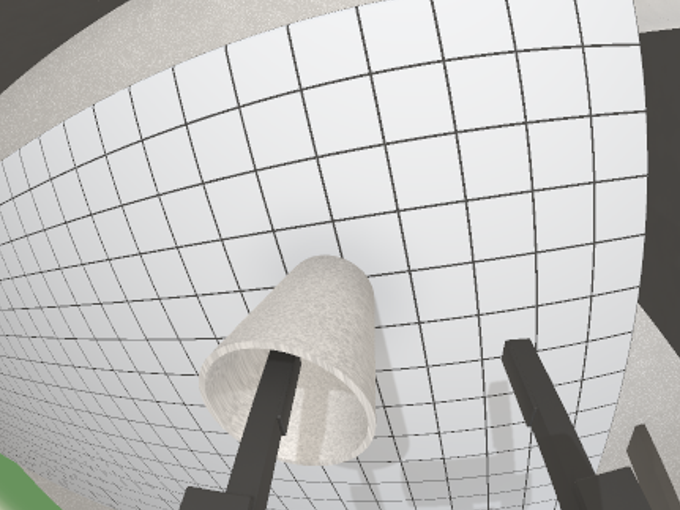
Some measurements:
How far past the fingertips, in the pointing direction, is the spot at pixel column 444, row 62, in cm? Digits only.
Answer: 6.5
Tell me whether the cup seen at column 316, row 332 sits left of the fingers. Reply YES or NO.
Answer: YES
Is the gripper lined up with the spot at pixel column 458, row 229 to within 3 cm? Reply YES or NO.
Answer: NO
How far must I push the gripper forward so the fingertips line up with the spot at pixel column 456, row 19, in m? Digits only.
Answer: 0.064
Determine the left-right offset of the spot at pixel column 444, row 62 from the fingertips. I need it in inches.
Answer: right 0.9
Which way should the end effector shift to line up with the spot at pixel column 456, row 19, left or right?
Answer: right
